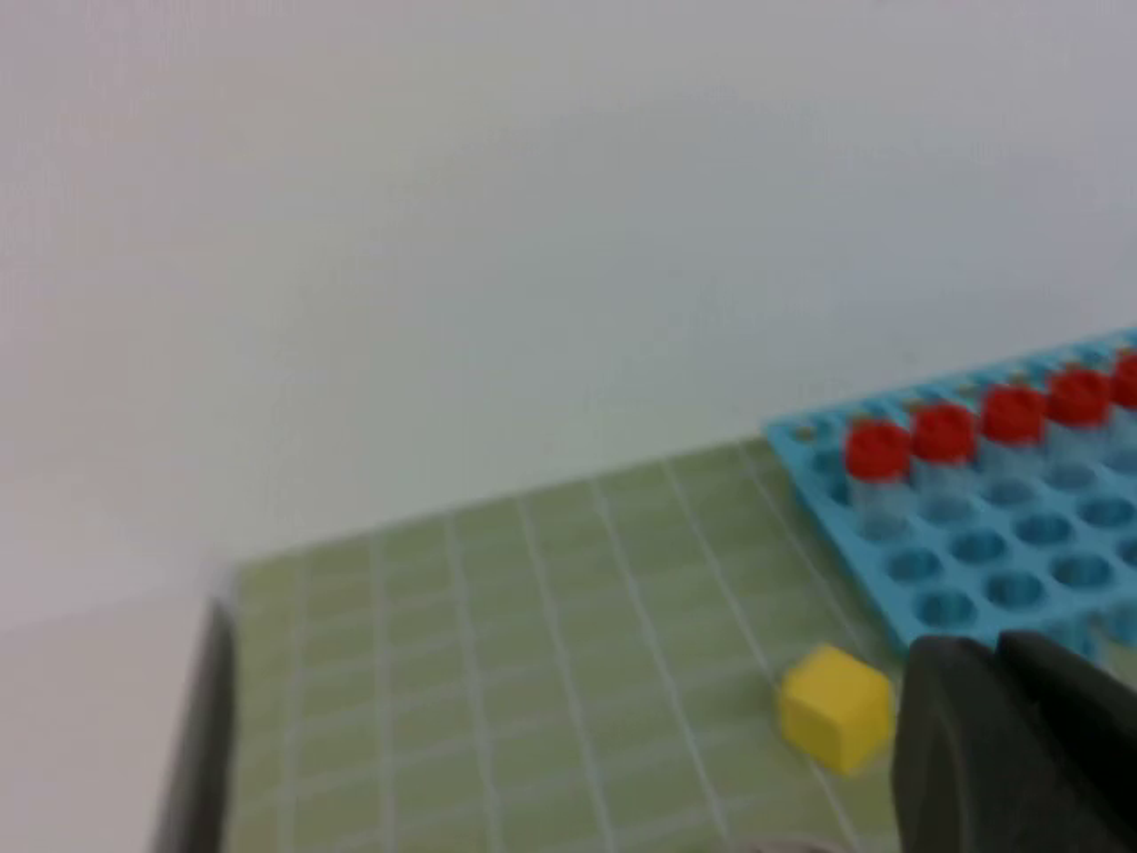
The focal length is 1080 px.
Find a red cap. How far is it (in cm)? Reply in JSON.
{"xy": [874, 445], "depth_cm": 50.9}
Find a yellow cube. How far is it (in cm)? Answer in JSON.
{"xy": [835, 701], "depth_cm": 46.5}
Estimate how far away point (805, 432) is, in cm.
62.4
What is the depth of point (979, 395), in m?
0.645
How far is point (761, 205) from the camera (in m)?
0.625
